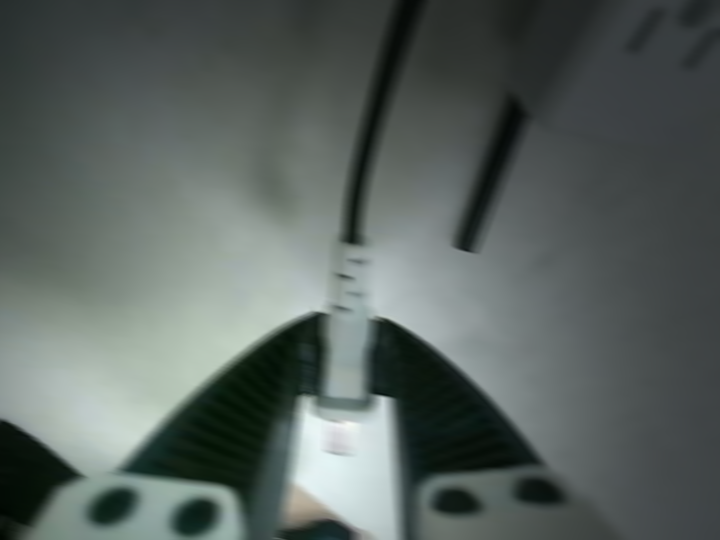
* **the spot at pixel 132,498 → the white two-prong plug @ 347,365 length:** 5.7 centimetres
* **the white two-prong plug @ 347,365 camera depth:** 12.1 centimetres
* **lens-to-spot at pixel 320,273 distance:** 14.6 centimetres
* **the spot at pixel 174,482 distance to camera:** 7.7 centimetres
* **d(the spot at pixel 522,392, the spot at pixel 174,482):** 12.1 centimetres
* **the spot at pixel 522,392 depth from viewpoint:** 16.5 centimetres
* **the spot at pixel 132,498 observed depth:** 7.3 centimetres
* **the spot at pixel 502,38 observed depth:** 11.2 centimetres
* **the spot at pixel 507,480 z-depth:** 7.8 centimetres
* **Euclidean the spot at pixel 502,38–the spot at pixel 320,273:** 7.5 centimetres
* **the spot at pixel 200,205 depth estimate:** 13.6 centimetres
